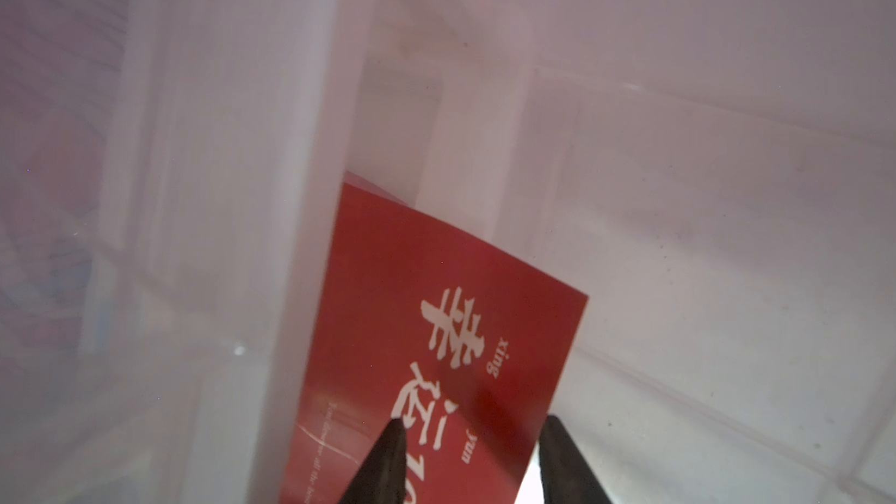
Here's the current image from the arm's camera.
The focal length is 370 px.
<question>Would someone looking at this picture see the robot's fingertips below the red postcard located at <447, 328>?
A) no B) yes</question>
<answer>B</answer>
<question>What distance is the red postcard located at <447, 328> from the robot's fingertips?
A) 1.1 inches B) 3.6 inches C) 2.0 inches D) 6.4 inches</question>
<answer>A</answer>
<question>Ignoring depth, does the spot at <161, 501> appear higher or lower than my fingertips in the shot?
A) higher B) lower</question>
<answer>B</answer>
